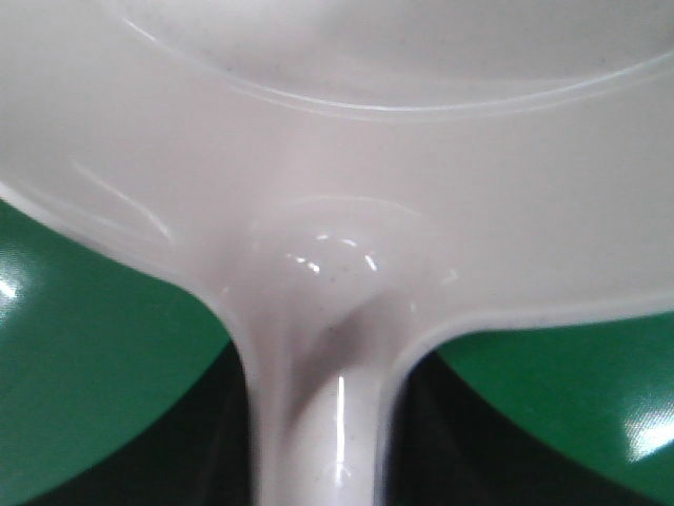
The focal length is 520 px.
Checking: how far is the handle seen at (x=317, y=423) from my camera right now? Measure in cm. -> 10.5 centimeters
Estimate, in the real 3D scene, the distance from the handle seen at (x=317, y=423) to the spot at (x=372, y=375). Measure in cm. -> 1.5 centimeters
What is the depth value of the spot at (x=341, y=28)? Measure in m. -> 0.117 meters
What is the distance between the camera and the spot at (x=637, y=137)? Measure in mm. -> 111 millimeters
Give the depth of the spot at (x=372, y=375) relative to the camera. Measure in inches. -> 4.0 inches
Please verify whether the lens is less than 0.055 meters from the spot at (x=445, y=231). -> nope
